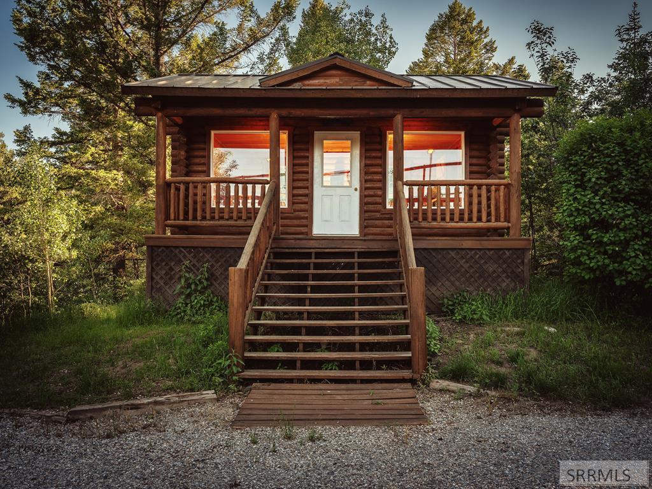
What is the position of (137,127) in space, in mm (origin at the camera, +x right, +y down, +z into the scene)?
(-6423, -4010, 13359)

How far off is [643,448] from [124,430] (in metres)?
4.39

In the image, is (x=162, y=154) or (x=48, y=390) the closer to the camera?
(x=48, y=390)

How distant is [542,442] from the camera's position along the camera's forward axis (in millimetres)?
3225

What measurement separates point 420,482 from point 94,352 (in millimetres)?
4670

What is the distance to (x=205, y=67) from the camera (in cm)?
1425

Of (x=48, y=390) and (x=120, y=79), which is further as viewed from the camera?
(x=120, y=79)

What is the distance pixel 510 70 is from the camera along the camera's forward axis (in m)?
21.1

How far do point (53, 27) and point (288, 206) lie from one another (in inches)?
431

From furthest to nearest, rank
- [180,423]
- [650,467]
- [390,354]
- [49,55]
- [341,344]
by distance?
[49,55], [341,344], [390,354], [180,423], [650,467]

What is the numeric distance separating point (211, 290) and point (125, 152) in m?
8.78

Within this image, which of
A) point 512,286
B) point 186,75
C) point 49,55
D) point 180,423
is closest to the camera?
point 180,423

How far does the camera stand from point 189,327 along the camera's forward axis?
6.30 metres

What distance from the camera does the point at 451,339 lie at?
5664 mm

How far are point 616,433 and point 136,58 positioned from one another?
15.7m

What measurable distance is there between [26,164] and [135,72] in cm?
717

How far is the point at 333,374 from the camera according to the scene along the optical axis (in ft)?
15.1

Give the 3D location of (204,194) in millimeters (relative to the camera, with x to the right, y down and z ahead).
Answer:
(-2802, -1154, 9039)

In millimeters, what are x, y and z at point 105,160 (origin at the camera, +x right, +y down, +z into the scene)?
(-7888, -3016, 13992)

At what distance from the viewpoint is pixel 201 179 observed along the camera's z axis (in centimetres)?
751

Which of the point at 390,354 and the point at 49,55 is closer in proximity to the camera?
the point at 390,354

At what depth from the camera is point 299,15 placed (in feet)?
71.3

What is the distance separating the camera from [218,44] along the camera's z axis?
1482 centimetres
